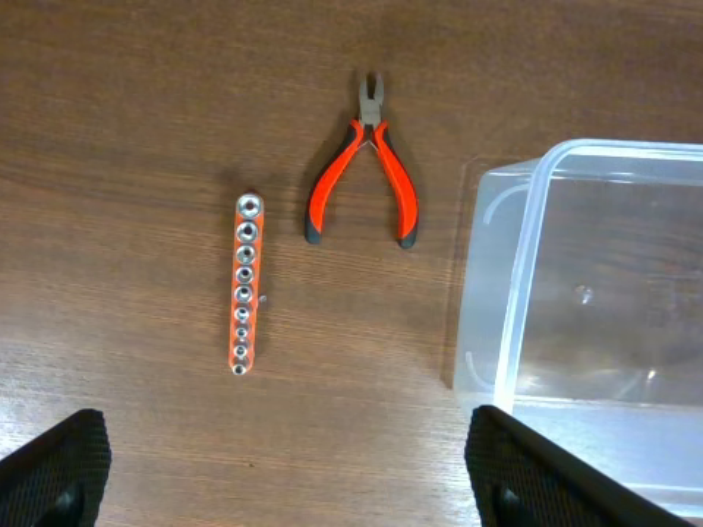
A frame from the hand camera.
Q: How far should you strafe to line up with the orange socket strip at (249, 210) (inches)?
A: 1.0 in left
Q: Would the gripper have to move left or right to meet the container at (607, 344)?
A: right
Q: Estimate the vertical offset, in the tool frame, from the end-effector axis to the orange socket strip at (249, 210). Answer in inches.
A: 1.1 in down
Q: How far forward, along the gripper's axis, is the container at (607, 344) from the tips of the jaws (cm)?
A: 20.5 cm
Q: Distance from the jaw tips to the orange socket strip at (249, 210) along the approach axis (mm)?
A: 212 mm
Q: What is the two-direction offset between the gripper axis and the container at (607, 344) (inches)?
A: 8.8 in right and 5.0 in down
